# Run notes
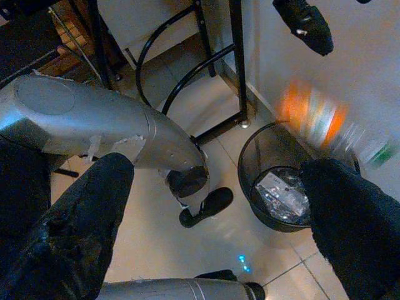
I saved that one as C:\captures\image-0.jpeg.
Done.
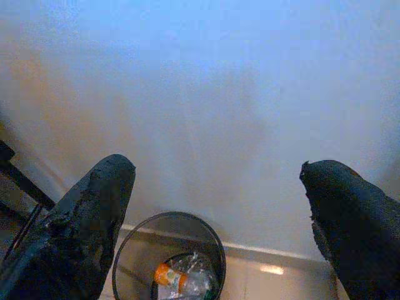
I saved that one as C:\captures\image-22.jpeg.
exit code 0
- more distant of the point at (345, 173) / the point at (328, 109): The point at (328, 109).
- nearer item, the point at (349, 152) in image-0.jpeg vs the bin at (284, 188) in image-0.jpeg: The point at (349, 152) in image-0.jpeg.
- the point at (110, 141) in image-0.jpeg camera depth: 0.282 m.
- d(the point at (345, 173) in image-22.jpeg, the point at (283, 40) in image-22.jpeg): 0.233 m.
